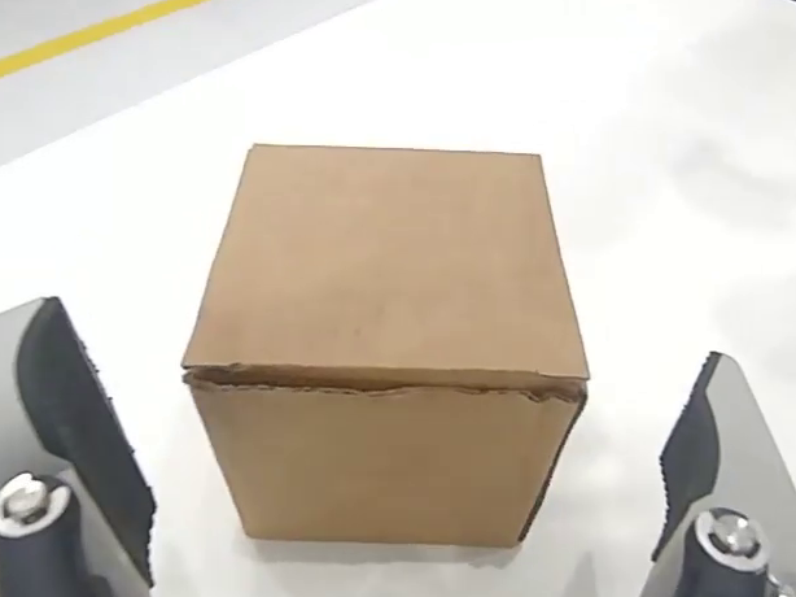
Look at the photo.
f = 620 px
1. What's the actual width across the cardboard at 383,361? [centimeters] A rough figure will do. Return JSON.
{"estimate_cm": 8}
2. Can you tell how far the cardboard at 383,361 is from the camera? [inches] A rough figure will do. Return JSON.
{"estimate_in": 5}
